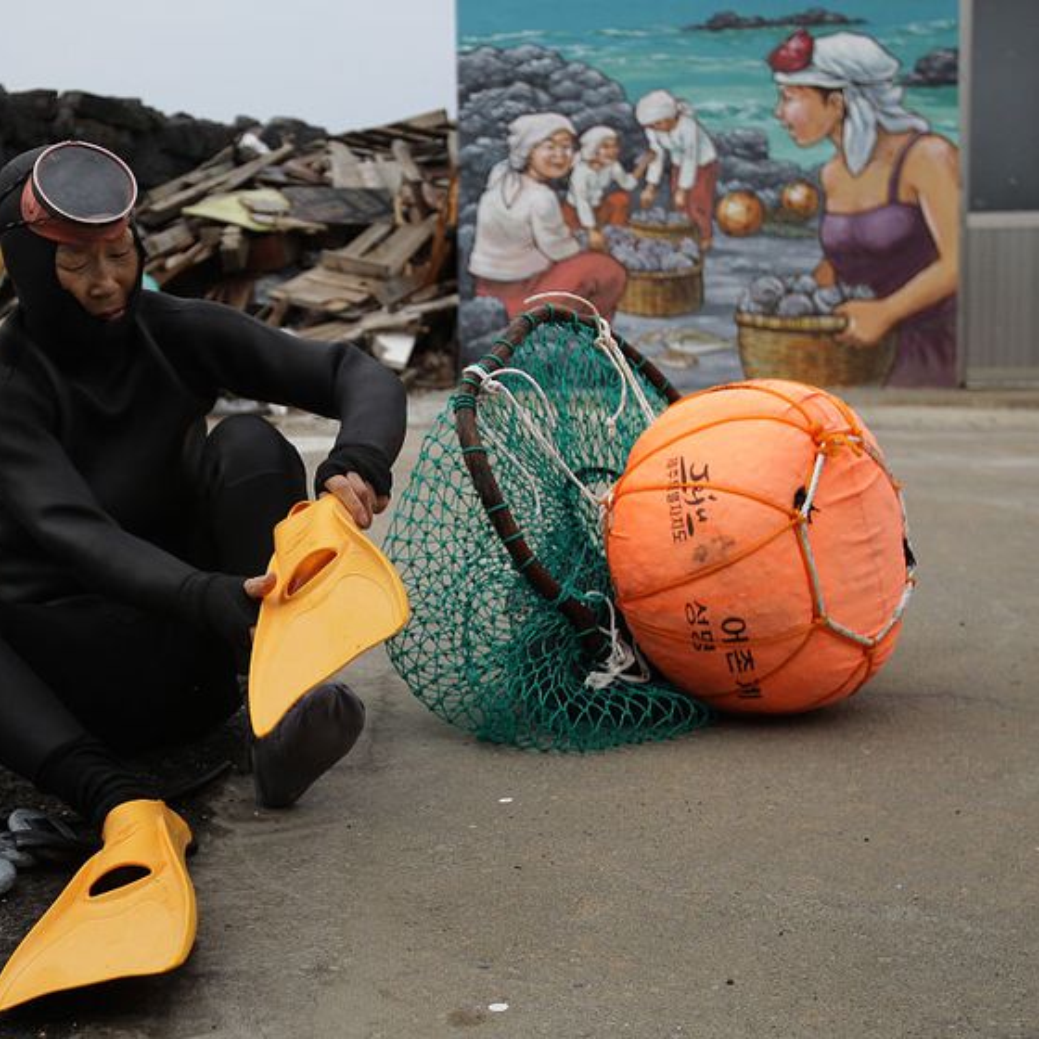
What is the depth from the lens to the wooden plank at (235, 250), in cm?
1385.9
